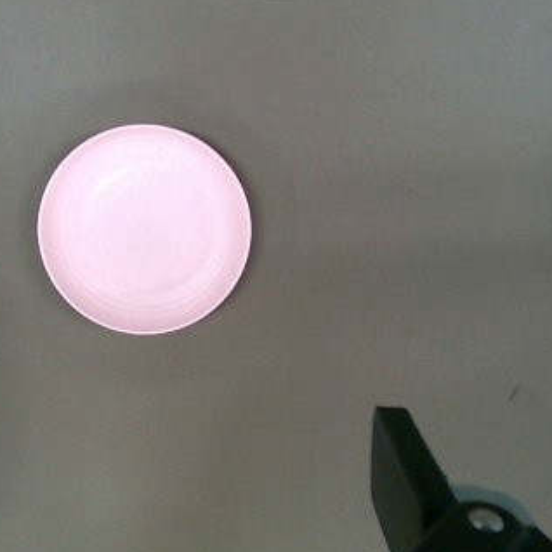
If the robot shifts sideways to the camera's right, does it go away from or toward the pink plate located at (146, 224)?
away from
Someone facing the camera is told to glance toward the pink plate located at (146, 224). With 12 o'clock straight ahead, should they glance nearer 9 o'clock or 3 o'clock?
3 o'clock
